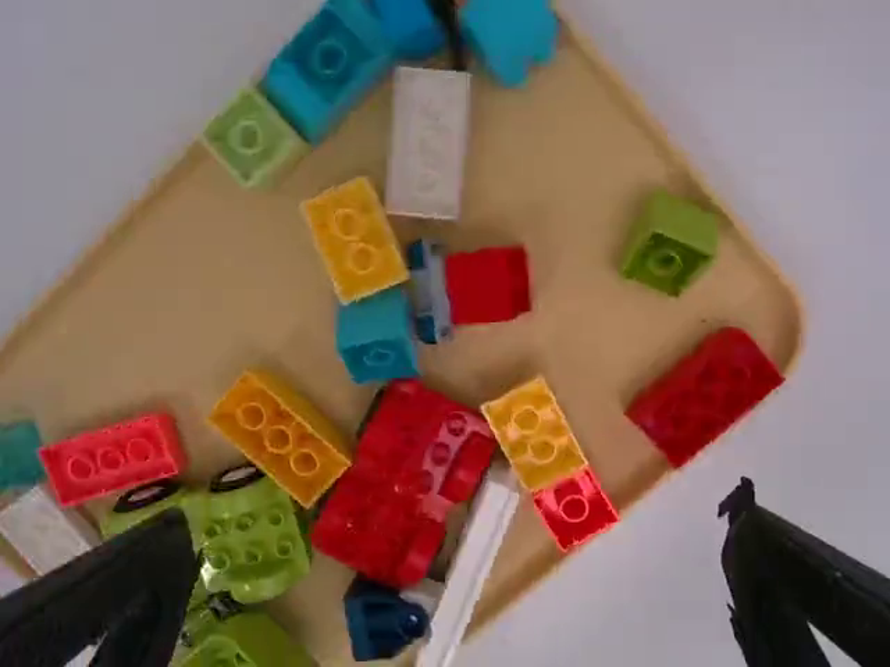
> Figure out the distance from the fingertips to the orange-yellow block at pixel (536, 435). Give it in cm.
16.1 centimetres
